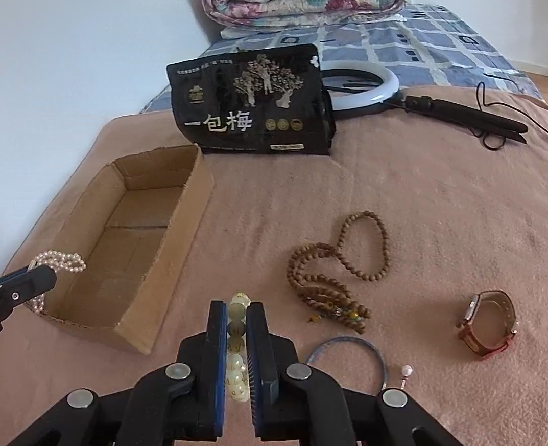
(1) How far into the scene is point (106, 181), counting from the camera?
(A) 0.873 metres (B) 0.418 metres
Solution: (B) 0.418 metres
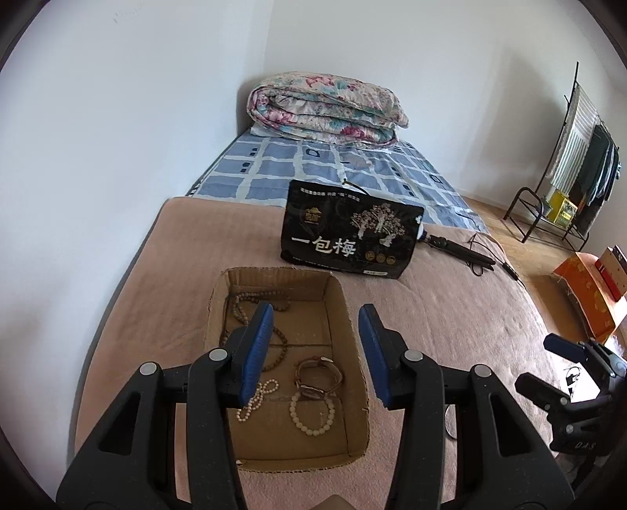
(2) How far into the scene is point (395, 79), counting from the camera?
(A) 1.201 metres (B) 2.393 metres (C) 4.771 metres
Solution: (A) 1.201 metres
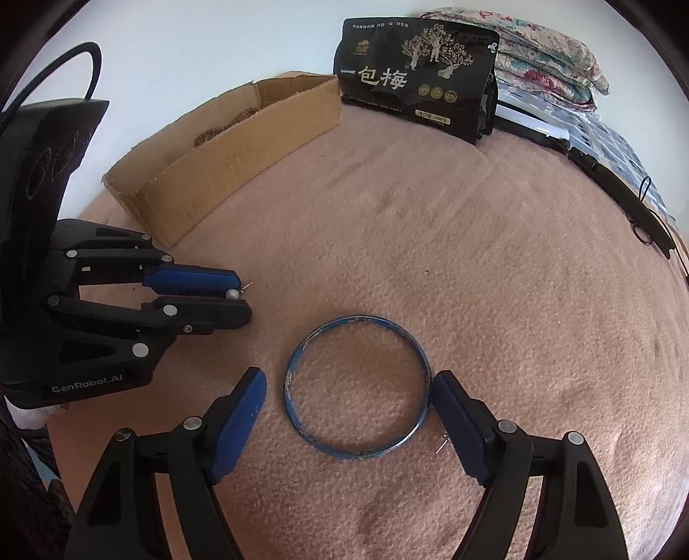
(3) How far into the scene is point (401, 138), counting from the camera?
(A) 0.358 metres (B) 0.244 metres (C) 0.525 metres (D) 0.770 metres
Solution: (B) 0.244 metres
